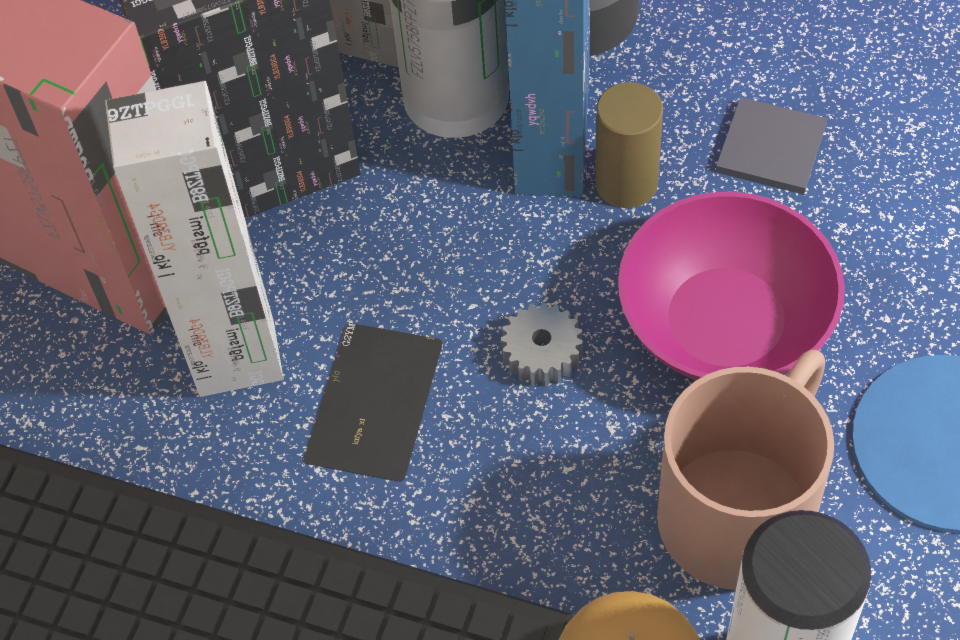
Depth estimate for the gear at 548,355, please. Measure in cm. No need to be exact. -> Looking through the camera, the gear at 548,355 is about 93 cm away.
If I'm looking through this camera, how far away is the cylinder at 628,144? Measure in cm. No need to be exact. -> The distance between the camera and the cylinder at 628,144 comes out to 94 cm.
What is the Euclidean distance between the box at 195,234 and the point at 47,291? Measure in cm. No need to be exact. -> The Euclidean distance from the box at 195,234 to the point at 47,291 measures 20 cm.
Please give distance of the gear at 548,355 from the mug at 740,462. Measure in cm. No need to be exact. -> Going straight from the gear at 548,355 to the mug at 740,462 covers 11 cm.
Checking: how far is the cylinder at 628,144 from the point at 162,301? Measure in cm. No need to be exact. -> The estimated distance from the point at 162,301 to the cylinder at 628,144 is 26 cm.
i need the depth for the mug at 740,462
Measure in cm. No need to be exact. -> The mug at 740,462 appears at a camera distance of 91 cm.
